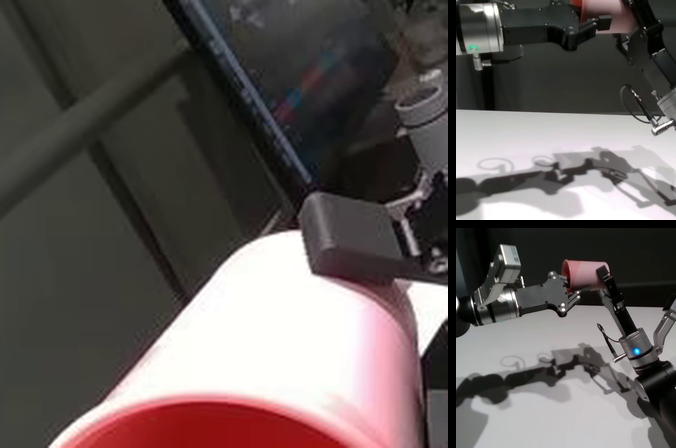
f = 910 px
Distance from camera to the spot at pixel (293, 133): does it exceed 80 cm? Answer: Yes
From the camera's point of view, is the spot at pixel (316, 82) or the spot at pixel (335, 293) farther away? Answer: spot at pixel (316, 82)
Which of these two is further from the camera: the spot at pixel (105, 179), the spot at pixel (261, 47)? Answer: spot at pixel (105, 179)
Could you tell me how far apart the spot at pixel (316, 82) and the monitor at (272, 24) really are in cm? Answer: 9.9
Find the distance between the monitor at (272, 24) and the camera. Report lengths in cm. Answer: 116.2
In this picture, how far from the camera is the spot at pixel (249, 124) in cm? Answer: 101.9
